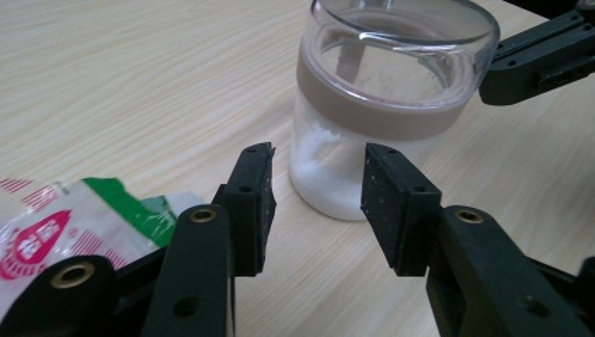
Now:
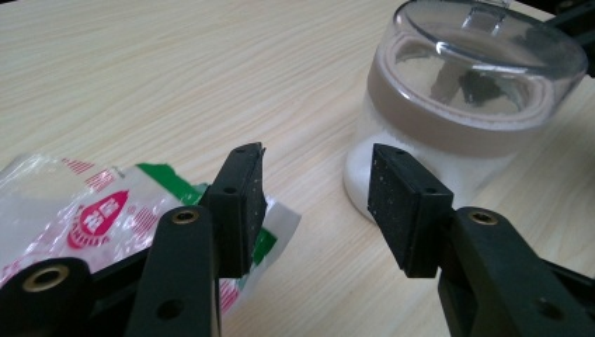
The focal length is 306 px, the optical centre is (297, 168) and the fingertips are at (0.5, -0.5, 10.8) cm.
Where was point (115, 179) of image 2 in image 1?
[58, 196]
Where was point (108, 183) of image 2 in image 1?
[50, 201]
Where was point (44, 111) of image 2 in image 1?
out of view
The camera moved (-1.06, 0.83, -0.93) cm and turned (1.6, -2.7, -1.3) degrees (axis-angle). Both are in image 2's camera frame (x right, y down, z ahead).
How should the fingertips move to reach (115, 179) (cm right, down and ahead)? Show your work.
Match in image 1: (58, 196)
Lens distortion: small
Without the rotation = (58, 196) rotated by (-1.6, 2.7, 1.3) degrees = (79, 198)
Parallax in x = 79 − 115 = -36 px
Pixels from centre = 79 − 297 = -218 px
Depth = (focal length × move right − pixels from centre × move ahead) / parallax = (306 × (-1.06) − (-218) × (-0.93)) / (-36) = (-324.36 − 202.74) / (-36) = -527.1 / (-36) = 14.6 cm
Right of the camera = (x − centre x) × depth / focal length = (115 − 297) × 14.6 / 306 = -8.7 cm
Down from the camera = (y − centre y) × depth / focal length = (179 − 168) × 14.6 / 306 = 0.5 cm
From the fingertips = (right, down, depth) − fingertips = (-8.7, 0.5, 14.6) − (0.5, -0.5, 10.8) = (-9.2, 1.0, 3.8) cm
If I closed now, would that point be between the fingertips? no
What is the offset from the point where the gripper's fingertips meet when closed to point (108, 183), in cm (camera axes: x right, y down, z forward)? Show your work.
Match in image 1: (50, 201)
Lens distortion: small
Without the rotation = (50, 201) rotated by (-1.6, 2.7, 1.3) degrees = (72, 203)
Parallax in x = 72 − 108 = -36 px
Pixels from centre = 72 − 297 = -225 px
Depth = (focal length × move right − pixels from centre × move ahead) / parallax = (306 × (-1.06) − (-225) × (-0.93)) / (-36) = (-324.36 − 209.25) / (-36) = -533.61 / (-36) = 14.8 cm
Right of the camera = (x − centre x) × depth / focal length = (108 − 297) × 14.8 / 306 = -9.1 cm
Down from the camera = (y − centre y) × depth / focal length = (183 − 168) × 14.8 / 306 = 0.7 cm
From the fingertips = (right, down, depth) − fingertips = (-9.1, 0.7, 14.8) − (0.5, -0.5, 10.8) = (-9.6, 1.2, 4.0) cm
If I closed now, would that point be between the fingertips? no
